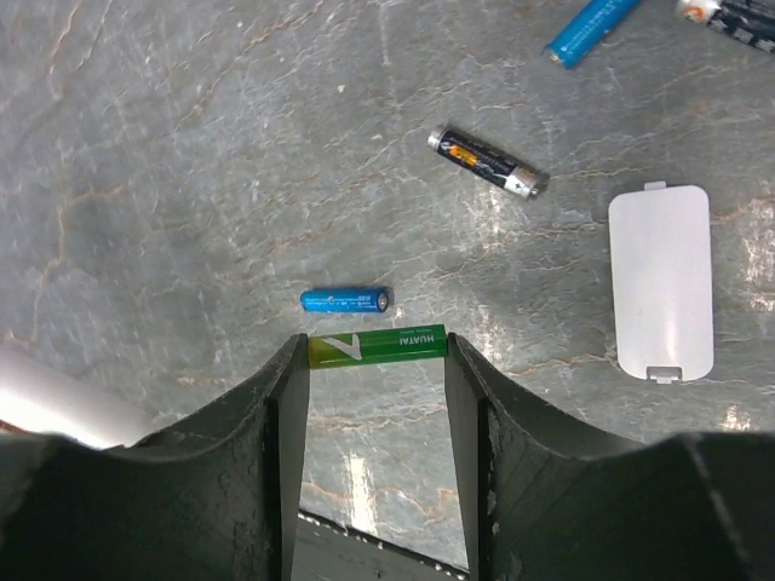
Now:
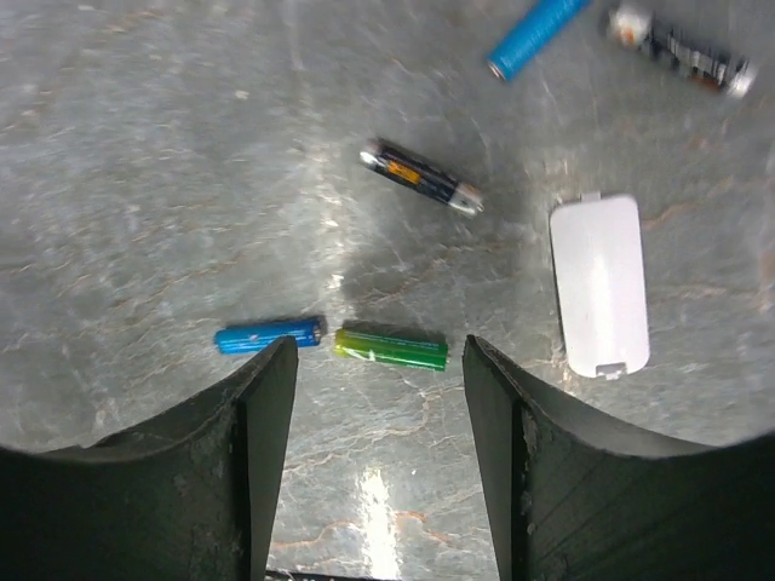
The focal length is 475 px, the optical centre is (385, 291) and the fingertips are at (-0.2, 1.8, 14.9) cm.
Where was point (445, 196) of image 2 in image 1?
[501, 180]
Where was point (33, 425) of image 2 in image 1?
[175, 354]
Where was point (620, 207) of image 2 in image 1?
[686, 199]
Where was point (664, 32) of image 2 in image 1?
[738, 3]
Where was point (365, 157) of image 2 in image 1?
[431, 141]
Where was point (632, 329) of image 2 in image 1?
[692, 333]
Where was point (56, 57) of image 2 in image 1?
[218, 64]
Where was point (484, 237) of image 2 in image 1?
[541, 223]
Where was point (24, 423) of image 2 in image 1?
[170, 351]
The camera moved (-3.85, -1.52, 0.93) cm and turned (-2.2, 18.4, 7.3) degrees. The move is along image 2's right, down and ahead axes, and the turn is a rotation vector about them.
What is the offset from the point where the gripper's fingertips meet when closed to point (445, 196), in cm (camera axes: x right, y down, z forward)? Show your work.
In image 1: (501, 180)
Lens distortion: small
Without the rotation = (501, 180) rotated by (2.2, -18.4, -7.3) degrees = (331, 159)
Disparity in x = 331 - 445 = -114 px
Pixels from centre = 331 - 385 = -54 px
Depth = (focal length * move right - pixels from centre * move ahead) / disparity = (475 * (-3.85) - (-54) * 0.93) / (-114) = (-1828.75 - (-50.22)) / (-114) = -1778.53 / (-114) = 15.6 cm
Right of the camera = (x - centre x) * depth / focal length = (445 - 385) * 15.6 / 475 = 2.0 cm
Down from the camera = (y - centre y) * depth / focal length = (196 - 291) * 15.6 / 475 = -3.1 cm
Offset = (right, down, depth) - fingertips = (2.0, -3.1, 15.6) - (-0.2, 1.8, 14.9) = (2.2, -4.9, 0.7) cm
Between the fingers? no
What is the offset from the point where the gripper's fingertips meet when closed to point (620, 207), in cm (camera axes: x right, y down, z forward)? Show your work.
In image 1: (686, 199)
Lens distortion: small
Without the rotation = (686, 199) rotated by (2.2, -18.4, -7.3) degrees = (492, 169)
Disparity in x = 492 - 620 = -128 px
Pixels from centre = 492 - 385 = 107 px
Depth = (focal length * move right - pixels from centre * move ahead) / disparity = (475 * (-3.85) - 107 * 0.93) / (-128) = (-1828.75 - 99.51) / (-128) = -1928.26 / (-128) = 15.1 cm
Right of the camera = (x - centre x) * depth / focal length = (620 - 385) * 15.1 / 475 = 7.5 cm
Down from the camera = (y - centre y) * depth / focal length = (207 - 291) * 15.1 / 475 = -2.7 cm
Offset = (right, down, depth) - fingertips = (7.5, -2.7, 15.1) - (-0.2, 1.8, 14.9) = (7.7, -4.5, 0.2) cm
Between the fingers? no
